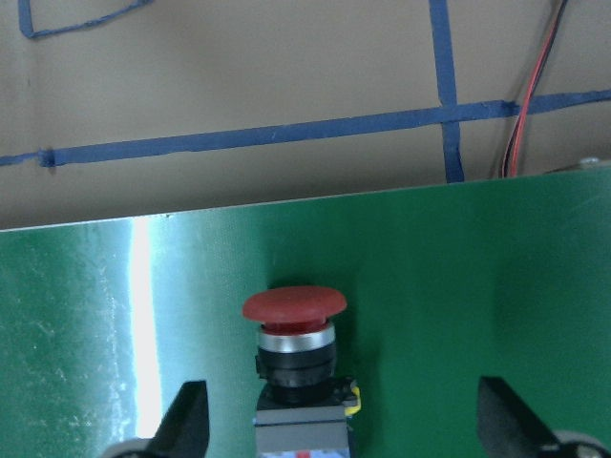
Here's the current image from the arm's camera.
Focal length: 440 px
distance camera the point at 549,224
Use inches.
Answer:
7.1
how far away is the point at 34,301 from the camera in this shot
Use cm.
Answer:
19.4
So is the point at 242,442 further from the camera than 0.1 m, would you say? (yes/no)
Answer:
yes
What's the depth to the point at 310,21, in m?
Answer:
0.260
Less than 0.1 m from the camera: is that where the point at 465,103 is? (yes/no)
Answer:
no
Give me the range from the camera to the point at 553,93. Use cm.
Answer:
25.1
